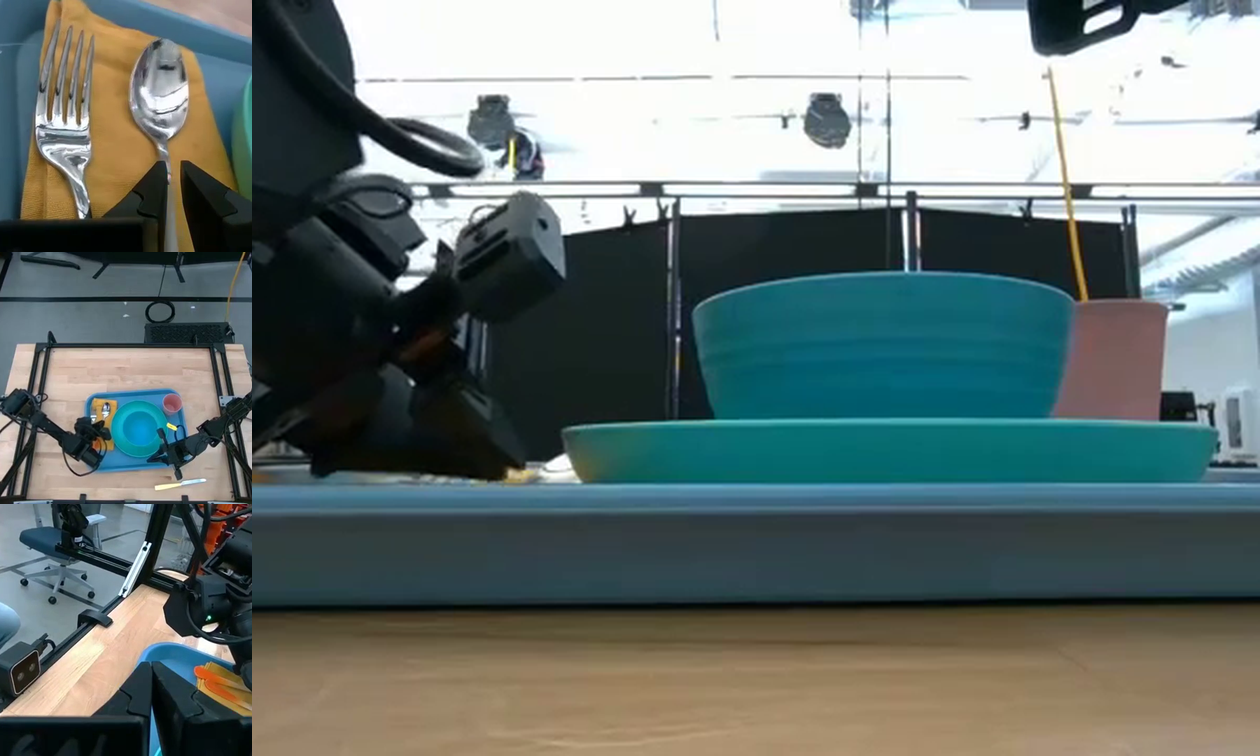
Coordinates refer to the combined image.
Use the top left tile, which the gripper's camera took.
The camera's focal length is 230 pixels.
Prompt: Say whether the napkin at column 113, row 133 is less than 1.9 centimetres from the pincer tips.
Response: no

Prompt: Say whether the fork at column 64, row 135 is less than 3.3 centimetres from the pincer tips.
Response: no

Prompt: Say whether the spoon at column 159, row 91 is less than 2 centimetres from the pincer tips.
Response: no

